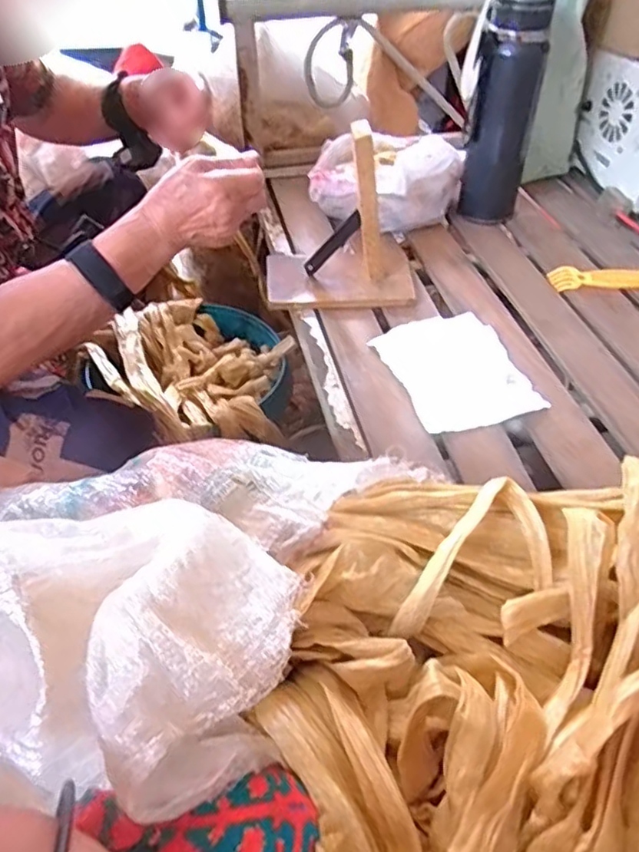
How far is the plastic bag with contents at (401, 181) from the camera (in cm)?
84.0
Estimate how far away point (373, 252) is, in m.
0.622
